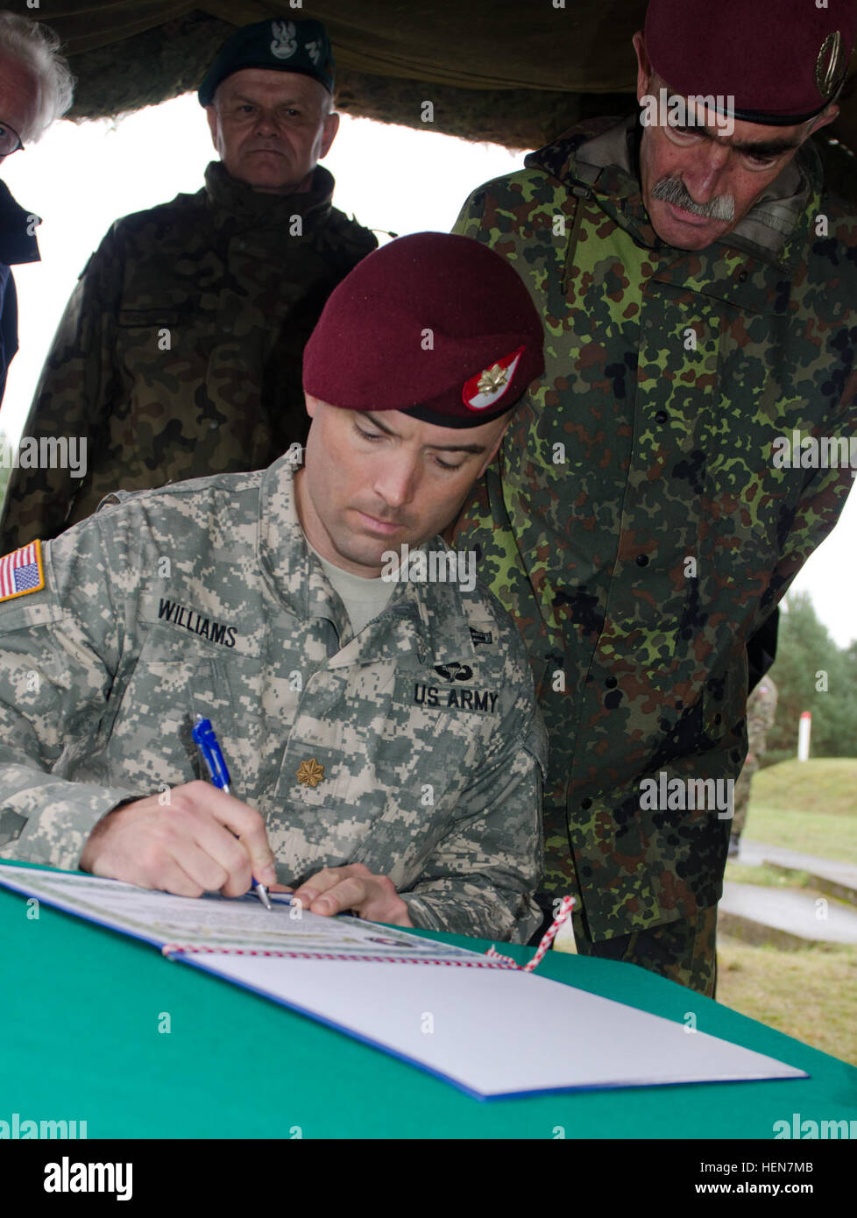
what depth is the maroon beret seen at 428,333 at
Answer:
5.1 feet.
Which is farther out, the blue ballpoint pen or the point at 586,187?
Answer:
The point at 586,187.
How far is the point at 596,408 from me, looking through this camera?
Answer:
6.5 feet.
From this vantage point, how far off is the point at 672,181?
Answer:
6.1 feet.
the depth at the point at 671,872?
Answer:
6.5 feet.
